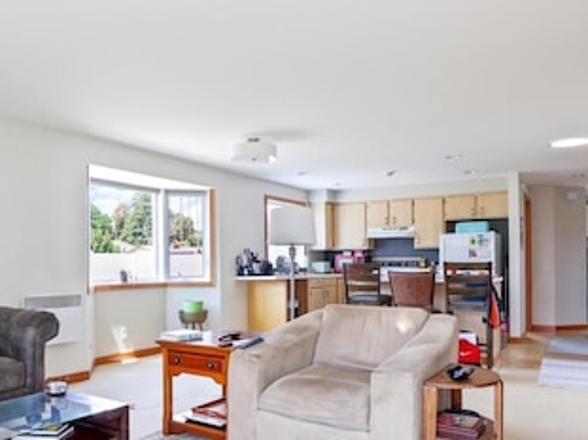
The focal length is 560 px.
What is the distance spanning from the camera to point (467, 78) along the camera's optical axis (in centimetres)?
380

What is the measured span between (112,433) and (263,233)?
17.2ft

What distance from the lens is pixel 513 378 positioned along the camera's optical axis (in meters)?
5.10

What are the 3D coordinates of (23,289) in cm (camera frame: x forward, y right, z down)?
(434, -222, 57)

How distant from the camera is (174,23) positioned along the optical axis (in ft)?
9.11

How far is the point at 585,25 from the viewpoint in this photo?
307 cm

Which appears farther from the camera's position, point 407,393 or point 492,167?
point 492,167

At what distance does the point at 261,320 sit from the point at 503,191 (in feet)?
12.0

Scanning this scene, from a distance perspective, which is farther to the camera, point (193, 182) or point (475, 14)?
point (193, 182)

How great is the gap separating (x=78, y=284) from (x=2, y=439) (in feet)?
9.11

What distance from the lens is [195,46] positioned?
3.07 meters

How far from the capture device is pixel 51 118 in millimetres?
4344

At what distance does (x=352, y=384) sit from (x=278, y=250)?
5.81 m

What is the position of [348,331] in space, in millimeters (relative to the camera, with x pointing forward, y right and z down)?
(3284, 307, 659)

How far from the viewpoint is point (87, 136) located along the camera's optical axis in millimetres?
5011

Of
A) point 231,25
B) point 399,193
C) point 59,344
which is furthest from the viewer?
point 399,193

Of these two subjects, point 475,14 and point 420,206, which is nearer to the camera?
point 475,14

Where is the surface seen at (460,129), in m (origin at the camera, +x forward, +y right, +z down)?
(5.17, 1.41, -0.77)

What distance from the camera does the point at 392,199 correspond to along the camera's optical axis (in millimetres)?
8658

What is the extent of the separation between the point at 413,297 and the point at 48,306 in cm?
331

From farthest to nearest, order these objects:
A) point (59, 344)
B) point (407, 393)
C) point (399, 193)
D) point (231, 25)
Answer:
1. point (399, 193)
2. point (59, 344)
3. point (231, 25)
4. point (407, 393)

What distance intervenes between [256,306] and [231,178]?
1664 millimetres

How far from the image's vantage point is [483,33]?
3.08 m
